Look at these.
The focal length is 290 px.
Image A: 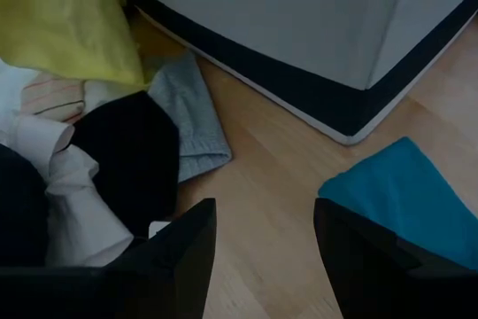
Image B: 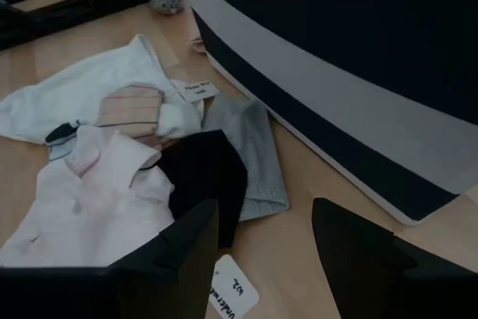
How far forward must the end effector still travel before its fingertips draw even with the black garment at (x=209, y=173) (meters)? 0.160m
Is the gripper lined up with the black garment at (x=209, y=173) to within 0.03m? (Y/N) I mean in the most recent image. N
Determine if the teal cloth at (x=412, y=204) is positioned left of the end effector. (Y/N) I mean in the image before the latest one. N
